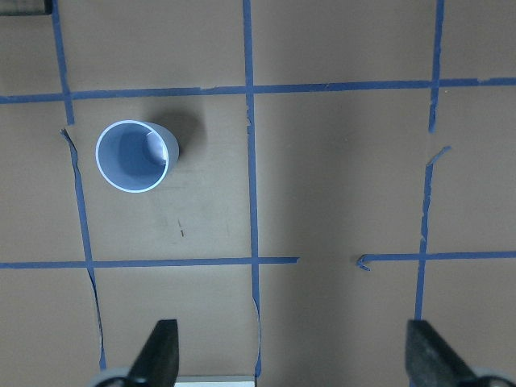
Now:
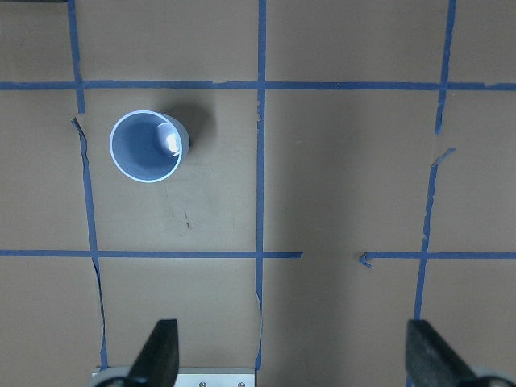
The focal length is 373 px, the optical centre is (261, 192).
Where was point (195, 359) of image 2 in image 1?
[194, 367]
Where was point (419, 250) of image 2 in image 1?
[418, 251]
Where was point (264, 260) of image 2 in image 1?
[260, 265]
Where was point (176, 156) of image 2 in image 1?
[164, 165]
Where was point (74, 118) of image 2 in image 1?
[64, 130]
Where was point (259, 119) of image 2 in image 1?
[248, 124]
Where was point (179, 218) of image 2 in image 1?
[172, 227]
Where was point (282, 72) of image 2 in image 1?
[270, 75]
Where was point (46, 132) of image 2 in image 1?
[36, 145]
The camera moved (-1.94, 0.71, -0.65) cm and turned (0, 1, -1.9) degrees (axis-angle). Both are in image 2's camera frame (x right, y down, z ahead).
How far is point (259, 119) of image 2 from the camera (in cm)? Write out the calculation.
Match in image 1: (248, 124)
Lens distortion: small
Without the rotation = (248, 124) rotated by (0, -1, 1.9) degrees = (244, 123)
Shift in x = 244 − 259 = -15 px
Pixels from centre = 244 − 261 = -17 px
Depth = (focal length × move right − pixels from centre × move ahead) / shift = (373 × (-1.94) − (-17) × (-0.65)) / (-15) = (-723.62 − 11.05) / (-15) = -734.67 / (-15) = 49.0 cm
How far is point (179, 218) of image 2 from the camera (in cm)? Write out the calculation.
Match in image 1: (172, 227)
Lens distortion: small
Without the rotation = (172, 227) rotated by (0, -1, 1.9) degrees = (164, 224)
Shift in x = 164 − 179 = -15 px
Pixels from centre = 164 − 261 = -97 px
Depth = (focal length × move right − pixels from centre × move ahead) / shift = (373 × (-1.94) − (-97) × (-0.65)) / (-15) = (-723.62 − 63.05) / (-15) = -786.67 / (-15) = 52.4 cm
